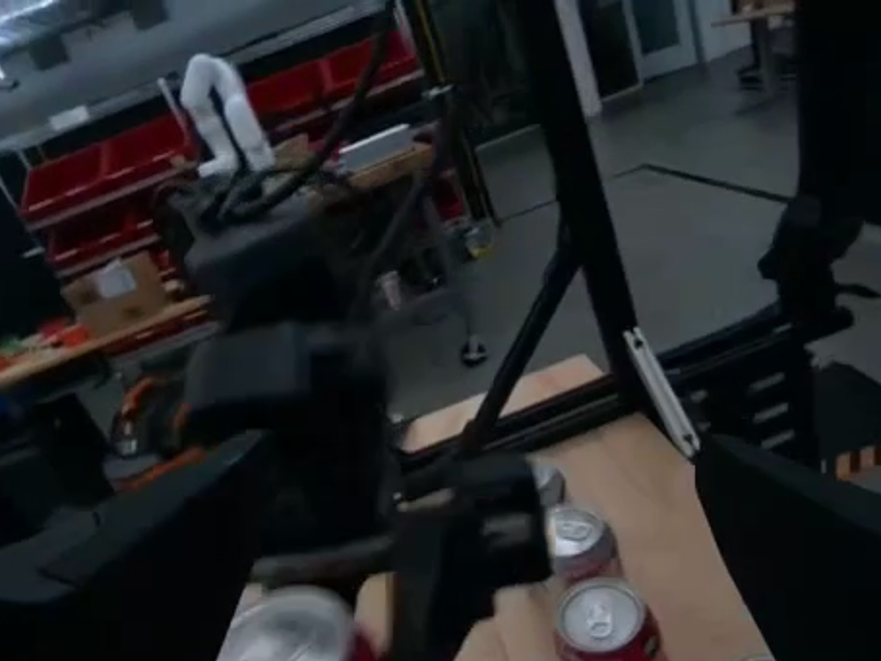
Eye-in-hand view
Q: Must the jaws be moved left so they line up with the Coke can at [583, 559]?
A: no
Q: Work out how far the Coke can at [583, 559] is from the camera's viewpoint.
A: approx. 430mm
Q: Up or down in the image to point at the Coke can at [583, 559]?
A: down
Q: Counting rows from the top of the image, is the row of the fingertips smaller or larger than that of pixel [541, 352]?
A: larger
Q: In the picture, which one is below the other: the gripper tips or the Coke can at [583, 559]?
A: the Coke can at [583, 559]
